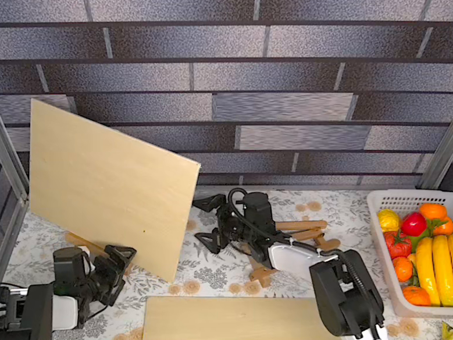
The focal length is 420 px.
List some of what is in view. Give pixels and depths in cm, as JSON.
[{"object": "white plastic basket", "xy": [438, 261], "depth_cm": 96.3}, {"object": "yellow toy banana bunch", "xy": [443, 263], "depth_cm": 95.4}, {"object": "yellow toy lemon", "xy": [389, 222], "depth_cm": 106.5}, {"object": "small orange toy fruit", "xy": [403, 266], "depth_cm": 99.5}, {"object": "orange toy fruit top", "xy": [433, 211], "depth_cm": 105.0}, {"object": "red toy apple", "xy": [414, 224], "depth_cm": 101.5}]
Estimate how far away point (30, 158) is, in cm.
104.3
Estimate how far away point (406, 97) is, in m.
1.060
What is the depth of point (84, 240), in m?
1.049
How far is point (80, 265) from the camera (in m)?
0.832
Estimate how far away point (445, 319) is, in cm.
96.2
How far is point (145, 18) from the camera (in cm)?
90.6
